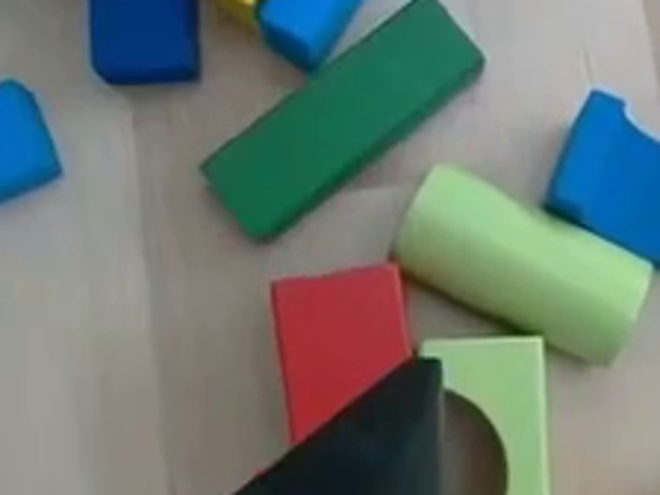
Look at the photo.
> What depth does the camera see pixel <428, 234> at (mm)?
~224 mm
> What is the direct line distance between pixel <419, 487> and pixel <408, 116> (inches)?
~6.5 in
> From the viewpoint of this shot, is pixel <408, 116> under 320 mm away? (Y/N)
Y
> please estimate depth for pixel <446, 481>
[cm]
~24.1 cm
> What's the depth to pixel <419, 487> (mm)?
~85 mm
